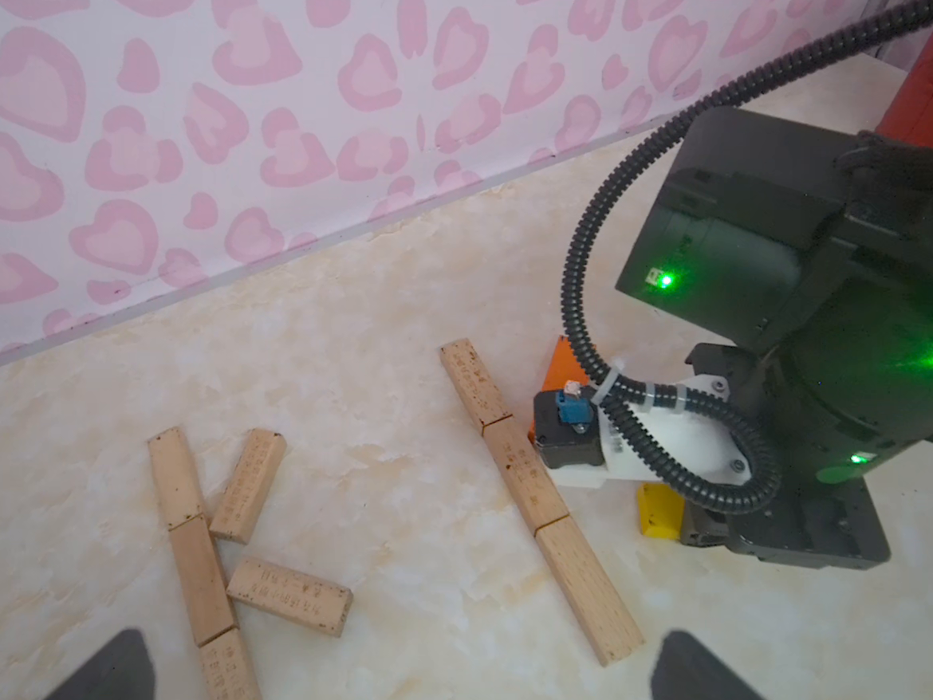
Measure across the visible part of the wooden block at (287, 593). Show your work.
Real size ≈ 7.7 cm
Endpoints: (233, 574), (347, 614)
Size in the image = √((347 - 233)² + (614 - 574)²) = 121 px
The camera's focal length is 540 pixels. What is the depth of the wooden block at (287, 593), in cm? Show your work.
Depth = focal length · real size / size in the image = 540 · 7.7 / 121 = 34.4 cm
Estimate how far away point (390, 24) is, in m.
0.464
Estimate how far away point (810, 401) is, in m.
0.190
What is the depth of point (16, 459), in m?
0.427
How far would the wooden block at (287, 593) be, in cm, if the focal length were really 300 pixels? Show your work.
Depth = focal length · real size / size in the image = 300 · 7.7 / 121 = 19.1 cm
